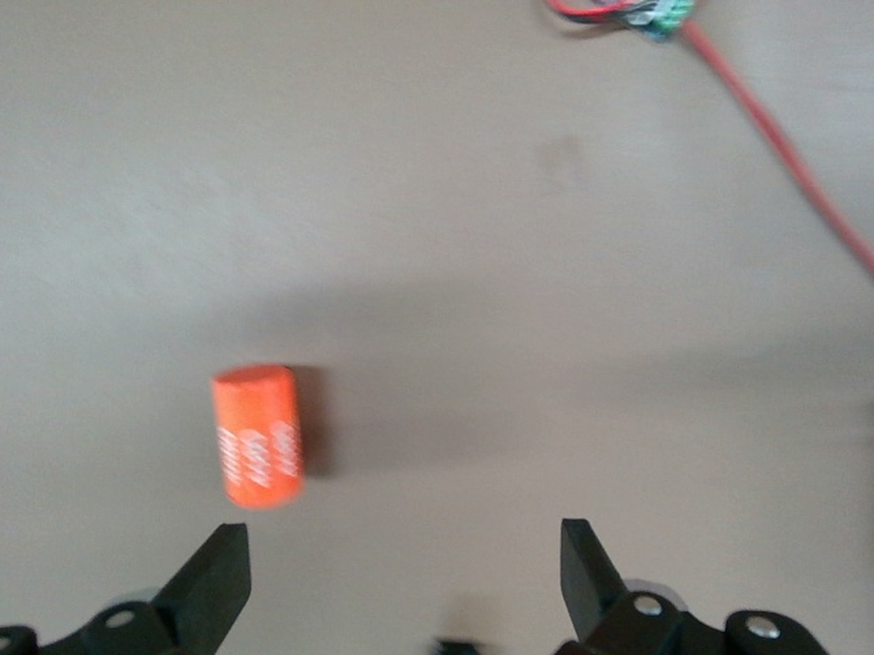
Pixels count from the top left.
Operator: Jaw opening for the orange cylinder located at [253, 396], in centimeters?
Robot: Close to 5 cm.
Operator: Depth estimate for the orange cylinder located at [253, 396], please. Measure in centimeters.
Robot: I'd estimate 31 cm.
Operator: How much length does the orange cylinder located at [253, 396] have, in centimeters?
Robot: I make the orange cylinder located at [253, 396] about 9 cm.
